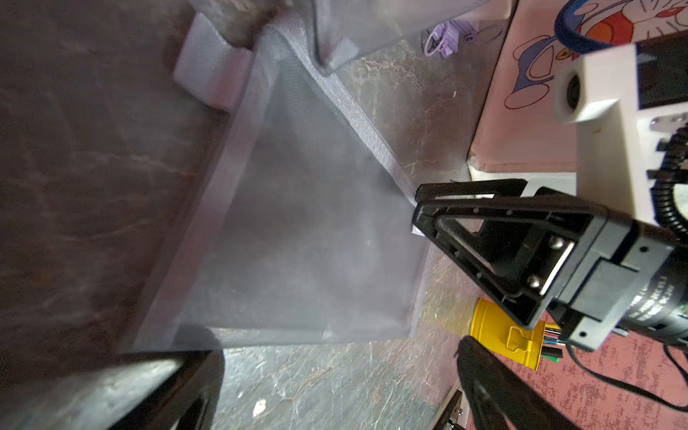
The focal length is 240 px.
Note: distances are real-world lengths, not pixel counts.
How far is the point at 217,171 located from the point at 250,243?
0.030 metres

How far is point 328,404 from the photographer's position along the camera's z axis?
0.159 m

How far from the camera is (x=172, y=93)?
73 mm

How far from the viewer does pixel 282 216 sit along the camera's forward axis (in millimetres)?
109

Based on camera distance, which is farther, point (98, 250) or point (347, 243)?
point (347, 243)

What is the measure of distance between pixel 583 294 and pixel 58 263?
19.6 cm

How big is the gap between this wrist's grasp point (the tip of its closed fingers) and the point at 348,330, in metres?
0.072

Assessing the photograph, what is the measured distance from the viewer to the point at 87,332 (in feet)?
0.221

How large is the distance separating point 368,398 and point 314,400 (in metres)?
0.079

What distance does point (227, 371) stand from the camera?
0.331ft

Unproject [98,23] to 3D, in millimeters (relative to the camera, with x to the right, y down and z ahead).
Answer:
(-61, -44, 60)

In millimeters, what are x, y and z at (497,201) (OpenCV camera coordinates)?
(84, -6, 129)

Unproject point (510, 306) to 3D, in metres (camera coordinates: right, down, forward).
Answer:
(0.089, 0.046, 0.128)

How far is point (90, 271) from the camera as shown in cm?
6.6

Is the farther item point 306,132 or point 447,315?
point 447,315

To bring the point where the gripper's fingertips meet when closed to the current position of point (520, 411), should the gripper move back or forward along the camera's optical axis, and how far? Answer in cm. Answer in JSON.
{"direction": "back", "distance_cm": 3.1}

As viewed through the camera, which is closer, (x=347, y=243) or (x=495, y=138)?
(x=347, y=243)

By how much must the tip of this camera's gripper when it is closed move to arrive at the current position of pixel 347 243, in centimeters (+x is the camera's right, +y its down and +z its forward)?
(0.3, -3.3, 5.1)

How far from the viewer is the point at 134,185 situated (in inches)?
2.76

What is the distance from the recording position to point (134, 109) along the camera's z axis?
0.222 feet

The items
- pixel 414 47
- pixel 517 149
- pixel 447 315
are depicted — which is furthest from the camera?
pixel 447 315

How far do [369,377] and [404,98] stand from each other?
0.680 ft

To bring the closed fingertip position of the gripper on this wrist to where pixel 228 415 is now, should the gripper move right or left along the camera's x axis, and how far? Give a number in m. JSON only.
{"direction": "left", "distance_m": 0.049}

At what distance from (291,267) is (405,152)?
0.403ft

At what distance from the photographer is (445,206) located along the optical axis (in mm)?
139

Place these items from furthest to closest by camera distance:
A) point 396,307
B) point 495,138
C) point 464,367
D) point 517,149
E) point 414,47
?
1. point 495,138
2. point 517,149
3. point 396,307
4. point 414,47
5. point 464,367

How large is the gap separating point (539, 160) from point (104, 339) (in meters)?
0.373
